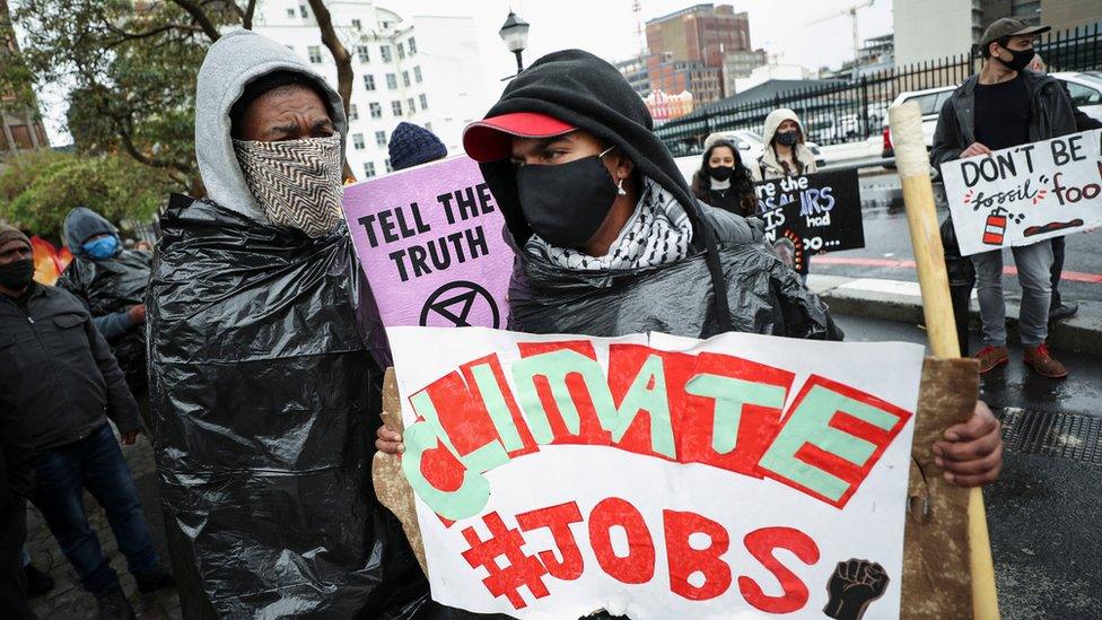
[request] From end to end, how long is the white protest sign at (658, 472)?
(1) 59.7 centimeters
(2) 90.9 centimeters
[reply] 1
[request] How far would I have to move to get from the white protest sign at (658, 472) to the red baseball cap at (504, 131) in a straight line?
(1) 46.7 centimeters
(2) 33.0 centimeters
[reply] 1
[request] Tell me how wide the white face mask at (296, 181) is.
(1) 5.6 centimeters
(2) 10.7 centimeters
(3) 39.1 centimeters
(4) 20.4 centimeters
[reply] 4
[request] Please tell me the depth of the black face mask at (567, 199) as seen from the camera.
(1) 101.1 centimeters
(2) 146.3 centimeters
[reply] 1
